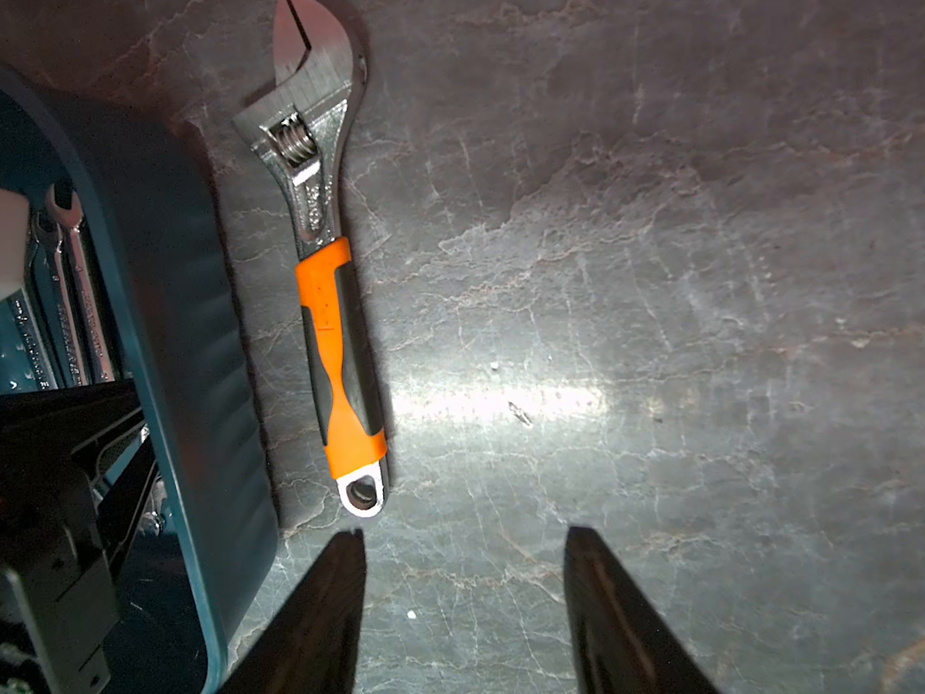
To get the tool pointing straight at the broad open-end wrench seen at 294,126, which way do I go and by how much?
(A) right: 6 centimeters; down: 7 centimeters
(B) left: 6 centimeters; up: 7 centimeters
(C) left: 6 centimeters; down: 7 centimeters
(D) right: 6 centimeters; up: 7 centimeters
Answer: (B) left: 6 centimeters; up: 7 centimeters
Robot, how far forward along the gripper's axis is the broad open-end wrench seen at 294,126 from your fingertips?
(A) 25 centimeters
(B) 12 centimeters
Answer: (B) 12 centimeters
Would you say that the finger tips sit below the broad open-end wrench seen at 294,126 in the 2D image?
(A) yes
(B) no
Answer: (A) yes
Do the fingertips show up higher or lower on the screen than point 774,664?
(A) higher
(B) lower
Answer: (A) higher
